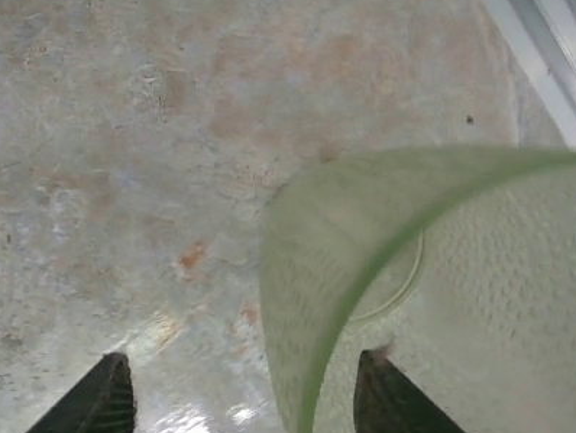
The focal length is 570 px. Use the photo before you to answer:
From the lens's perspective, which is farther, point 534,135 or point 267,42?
point 534,135

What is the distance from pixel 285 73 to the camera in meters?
0.180

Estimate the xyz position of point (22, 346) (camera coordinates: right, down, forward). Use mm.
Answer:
(-87, 43, 181)

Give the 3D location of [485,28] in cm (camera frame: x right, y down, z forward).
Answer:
(6.5, -6.3, 19.1)

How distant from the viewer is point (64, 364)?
0.184 metres

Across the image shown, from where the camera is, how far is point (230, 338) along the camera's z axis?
19.4 cm

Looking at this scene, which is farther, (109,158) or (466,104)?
(466,104)

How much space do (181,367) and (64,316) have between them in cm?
4.3

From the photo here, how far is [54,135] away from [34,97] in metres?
0.013

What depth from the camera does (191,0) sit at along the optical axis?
0.558 feet

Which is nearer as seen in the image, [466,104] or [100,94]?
[100,94]

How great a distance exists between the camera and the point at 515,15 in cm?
19.3

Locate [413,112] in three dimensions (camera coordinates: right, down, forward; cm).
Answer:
(4.1, -3.5, 19.1)

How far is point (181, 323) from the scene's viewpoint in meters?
0.190

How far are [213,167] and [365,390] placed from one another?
107 millimetres

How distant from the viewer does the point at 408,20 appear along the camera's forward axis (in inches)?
7.29

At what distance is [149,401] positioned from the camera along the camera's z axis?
0.632 ft

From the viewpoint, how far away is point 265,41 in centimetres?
17.7

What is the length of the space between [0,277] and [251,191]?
8.5cm

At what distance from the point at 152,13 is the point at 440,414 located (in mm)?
142

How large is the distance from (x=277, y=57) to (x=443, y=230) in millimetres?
78
